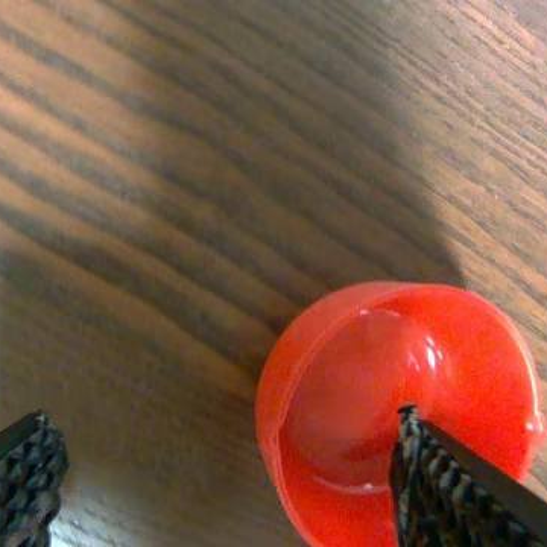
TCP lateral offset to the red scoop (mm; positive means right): +43
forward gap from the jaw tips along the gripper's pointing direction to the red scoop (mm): 37
